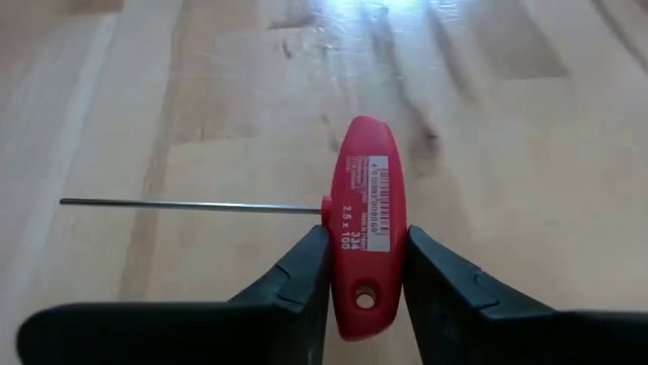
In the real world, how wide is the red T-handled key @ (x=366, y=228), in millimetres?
About 23 mm.
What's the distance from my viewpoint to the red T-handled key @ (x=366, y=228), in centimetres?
About 9.8 cm.
